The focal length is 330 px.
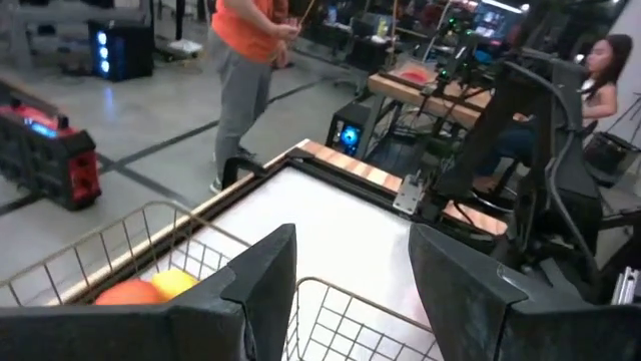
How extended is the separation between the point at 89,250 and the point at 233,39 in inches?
45.91

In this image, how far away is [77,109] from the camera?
8.114 ft

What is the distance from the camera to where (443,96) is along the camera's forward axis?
1.94 m

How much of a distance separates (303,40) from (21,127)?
3.96 metres

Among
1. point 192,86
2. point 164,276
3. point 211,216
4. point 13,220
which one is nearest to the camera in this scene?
point 164,276

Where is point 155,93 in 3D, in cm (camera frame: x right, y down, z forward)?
(-158.3, -84.7, 303.6)

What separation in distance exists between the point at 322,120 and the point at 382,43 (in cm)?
142.7

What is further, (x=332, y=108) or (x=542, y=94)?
(x=332, y=108)

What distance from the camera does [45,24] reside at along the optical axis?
2632 millimetres

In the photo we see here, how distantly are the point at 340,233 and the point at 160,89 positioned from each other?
3149mm

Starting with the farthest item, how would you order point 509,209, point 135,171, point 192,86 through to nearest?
point 192,86, point 509,209, point 135,171

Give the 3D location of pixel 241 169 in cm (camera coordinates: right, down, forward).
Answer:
(-18.7, -3.2, 74.2)

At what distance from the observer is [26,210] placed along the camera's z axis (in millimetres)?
1575

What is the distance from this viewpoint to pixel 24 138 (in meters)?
1.49

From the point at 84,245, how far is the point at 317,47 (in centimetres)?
413.3

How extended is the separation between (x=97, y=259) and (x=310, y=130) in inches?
84.53

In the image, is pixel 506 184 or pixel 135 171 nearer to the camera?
pixel 135 171

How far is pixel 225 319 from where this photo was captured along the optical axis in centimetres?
5.0

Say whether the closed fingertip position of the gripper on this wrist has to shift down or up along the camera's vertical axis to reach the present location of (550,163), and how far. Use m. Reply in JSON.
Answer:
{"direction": "up", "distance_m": 0.043}

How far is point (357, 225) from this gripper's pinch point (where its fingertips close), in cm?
59.0

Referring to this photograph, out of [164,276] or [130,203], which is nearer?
[164,276]

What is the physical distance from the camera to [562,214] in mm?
342

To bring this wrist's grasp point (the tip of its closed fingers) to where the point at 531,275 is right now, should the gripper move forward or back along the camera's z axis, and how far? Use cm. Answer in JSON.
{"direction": "forward", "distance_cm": 25.1}

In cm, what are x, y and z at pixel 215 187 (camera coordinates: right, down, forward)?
(-70.0, 2.1, 210.2)

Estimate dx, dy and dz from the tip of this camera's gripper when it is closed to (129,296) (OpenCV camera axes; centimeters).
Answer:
(-22.6, 10.6, 24.9)

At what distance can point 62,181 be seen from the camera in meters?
1.53

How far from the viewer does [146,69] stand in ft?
10.66
